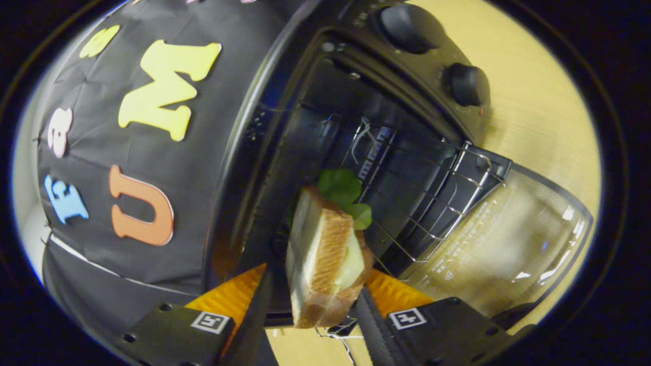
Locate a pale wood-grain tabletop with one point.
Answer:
(537, 105)

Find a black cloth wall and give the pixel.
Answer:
(112, 259)

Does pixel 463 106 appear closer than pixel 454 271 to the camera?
Yes

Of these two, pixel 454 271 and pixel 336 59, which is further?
pixel 454 271

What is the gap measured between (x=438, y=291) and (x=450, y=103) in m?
0.187

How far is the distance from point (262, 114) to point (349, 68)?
0.058 metres

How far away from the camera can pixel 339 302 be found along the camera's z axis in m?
0.096

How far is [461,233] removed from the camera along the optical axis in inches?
5.94

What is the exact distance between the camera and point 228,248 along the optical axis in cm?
9.0

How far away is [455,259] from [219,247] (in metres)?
0.194

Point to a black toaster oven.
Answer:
(377, 117)

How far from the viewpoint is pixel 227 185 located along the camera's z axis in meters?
0.075

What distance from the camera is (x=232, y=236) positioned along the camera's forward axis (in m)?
0.088

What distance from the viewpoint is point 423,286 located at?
6.20 inches

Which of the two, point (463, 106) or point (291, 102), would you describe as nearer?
point (291, 102)

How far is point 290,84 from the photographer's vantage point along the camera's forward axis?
2.67 inches

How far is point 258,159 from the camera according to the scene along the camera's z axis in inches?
3.03

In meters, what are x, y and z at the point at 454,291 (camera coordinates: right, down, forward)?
(0.124, 0.113, 0.125)

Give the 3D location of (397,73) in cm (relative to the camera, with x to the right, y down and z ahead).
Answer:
(4.1, -6.9, 8.7)

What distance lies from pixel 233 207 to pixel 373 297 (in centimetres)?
9.0
